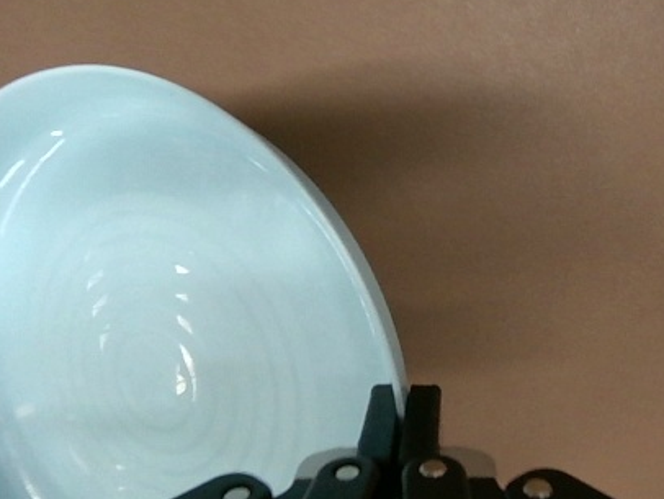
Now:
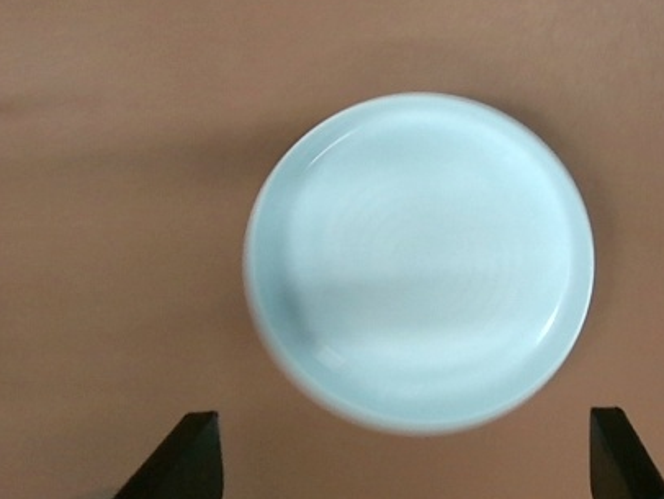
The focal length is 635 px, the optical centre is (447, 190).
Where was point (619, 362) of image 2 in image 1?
[561, 440]
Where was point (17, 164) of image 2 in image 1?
out of view
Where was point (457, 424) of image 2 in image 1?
out of view
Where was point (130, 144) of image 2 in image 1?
out of view
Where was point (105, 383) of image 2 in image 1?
out of view
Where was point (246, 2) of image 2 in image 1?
out of view
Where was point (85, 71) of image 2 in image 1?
out of view
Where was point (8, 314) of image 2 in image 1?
out of view
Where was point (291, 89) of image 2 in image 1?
hidden
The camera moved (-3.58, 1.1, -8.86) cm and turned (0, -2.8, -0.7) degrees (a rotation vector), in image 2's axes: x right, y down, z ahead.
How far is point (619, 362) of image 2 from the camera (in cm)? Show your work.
Same point in image 1: (561, 440)
Lens distortion: small
Without the rotation = (561, 440) rotated by (0, 2.8, 0.7) degrees = (590, 444)
Parallax in y = 444 - 362 = 82 px
Pixels from centre = 444 - 190 = 254 px
Depth = (focal length · move down - pixels from centre · move ahead) / parallax = (635 · 1.1 - 254 · (-8.86)) / 82 = (698.5 - (-2250.44)) / 82 = 2948.94 / 82 = 36.0 cm
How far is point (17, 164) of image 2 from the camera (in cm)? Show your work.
Same point in image 1: out of view, so can't triangulate
Depth by eye ≈ 35.2 cm
